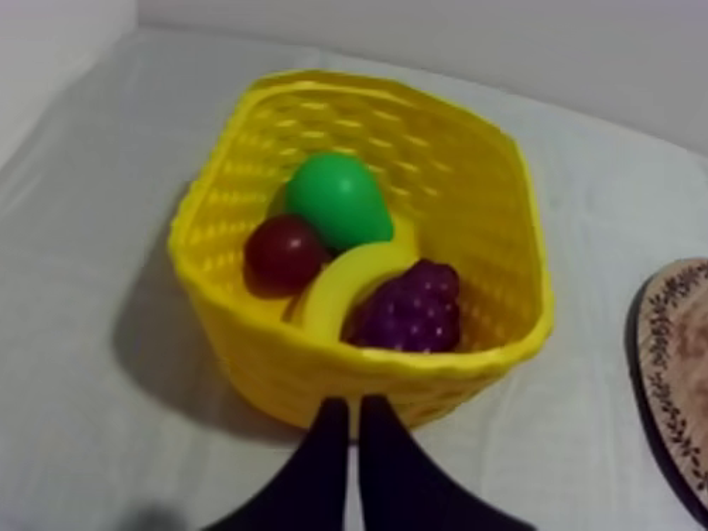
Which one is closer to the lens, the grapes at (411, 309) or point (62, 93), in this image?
The grapes at (411, 309)
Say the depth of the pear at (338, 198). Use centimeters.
35.7 cm
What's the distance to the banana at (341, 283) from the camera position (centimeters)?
33.4 cm
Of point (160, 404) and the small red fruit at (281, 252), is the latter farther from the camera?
Yes
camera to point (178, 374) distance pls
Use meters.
0.299 m
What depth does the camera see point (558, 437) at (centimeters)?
31.4 cm
